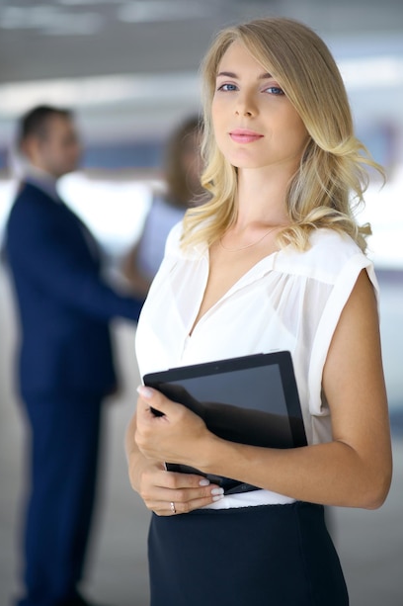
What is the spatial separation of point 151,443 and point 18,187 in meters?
2.29

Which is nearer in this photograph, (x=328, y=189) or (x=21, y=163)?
(x=328, y=189)

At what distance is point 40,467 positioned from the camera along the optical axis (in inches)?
136

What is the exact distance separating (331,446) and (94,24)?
613 centimetres

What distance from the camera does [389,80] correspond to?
622cm

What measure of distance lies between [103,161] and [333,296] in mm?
7356

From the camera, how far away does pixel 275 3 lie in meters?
6.08

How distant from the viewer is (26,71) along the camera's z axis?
26.8 feet

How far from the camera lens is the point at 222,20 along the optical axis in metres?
6.61

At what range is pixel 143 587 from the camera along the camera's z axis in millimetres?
3605

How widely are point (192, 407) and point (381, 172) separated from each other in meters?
0.56

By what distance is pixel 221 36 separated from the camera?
162 cm

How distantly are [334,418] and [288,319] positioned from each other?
0.54ft

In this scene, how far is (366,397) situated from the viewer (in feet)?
4.54

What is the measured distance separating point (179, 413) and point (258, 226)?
1.32 ft

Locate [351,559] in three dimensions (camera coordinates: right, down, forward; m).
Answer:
(0.61, 1.04, 3.85)

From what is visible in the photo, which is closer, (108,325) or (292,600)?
(292,600)

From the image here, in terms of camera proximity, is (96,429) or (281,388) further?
(96,429)

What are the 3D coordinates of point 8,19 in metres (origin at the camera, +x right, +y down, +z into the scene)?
(-1.37, -2.01, 6.71)

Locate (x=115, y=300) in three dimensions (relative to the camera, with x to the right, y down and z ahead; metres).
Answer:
(-0.29, -0.01, 3.19)

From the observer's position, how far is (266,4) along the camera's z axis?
6.12 m
